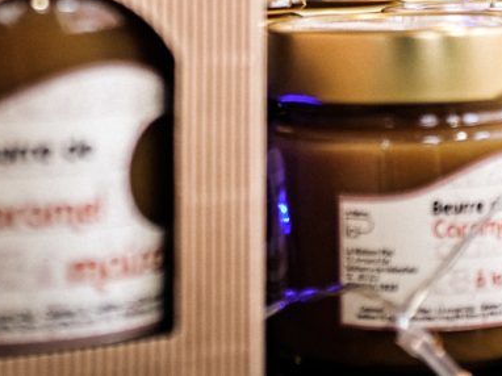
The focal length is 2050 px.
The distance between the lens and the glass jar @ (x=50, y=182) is 45.4 centimeters.
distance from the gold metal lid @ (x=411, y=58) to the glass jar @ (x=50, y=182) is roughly 10.8 centimeters
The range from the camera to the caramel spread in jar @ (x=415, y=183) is 52.0 centimeters.
